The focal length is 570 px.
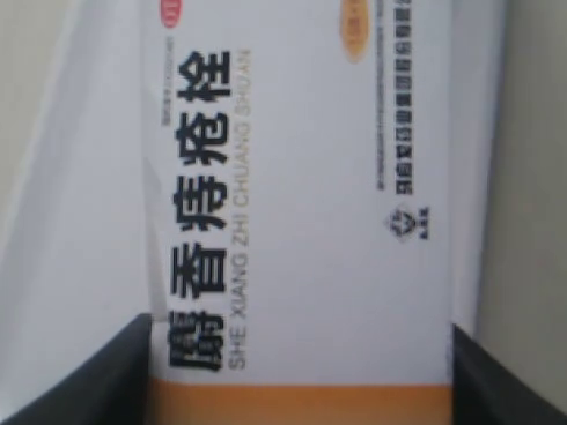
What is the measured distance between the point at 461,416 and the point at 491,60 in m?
0.169

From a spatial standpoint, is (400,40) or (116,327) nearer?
(400,40)

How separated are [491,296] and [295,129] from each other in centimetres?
13.6

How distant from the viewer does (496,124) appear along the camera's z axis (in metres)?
0.214

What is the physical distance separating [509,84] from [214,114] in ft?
0.533

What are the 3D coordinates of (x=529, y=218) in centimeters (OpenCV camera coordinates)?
(8.7, 0.2, 20.2)

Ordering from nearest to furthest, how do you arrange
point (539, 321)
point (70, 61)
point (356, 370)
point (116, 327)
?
point (356, 370) < point (539, 321) < point (116, 327) < point (70, 61)

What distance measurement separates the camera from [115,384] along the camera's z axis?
0.083 metres

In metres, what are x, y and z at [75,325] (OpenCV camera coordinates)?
(-0.085, 0.046, 0.237)

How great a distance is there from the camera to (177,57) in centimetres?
9.2

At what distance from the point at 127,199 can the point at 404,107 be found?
18.1 cm

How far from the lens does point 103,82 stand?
268 millimetres

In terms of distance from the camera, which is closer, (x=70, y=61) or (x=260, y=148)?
(x=260, y=148)

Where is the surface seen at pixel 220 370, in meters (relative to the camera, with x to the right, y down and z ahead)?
(-0.010, 0.024, 0.087)

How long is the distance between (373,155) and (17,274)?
209mm

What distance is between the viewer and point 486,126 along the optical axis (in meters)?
0.214

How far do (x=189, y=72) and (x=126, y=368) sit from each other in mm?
47

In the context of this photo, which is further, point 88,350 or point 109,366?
point 88,350

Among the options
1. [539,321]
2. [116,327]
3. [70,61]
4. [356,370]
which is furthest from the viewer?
[70,61]

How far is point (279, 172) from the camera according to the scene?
89 mm

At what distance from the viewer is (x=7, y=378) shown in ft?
0.780

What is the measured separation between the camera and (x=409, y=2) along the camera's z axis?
89mm

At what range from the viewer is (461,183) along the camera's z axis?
21.1 centimetres
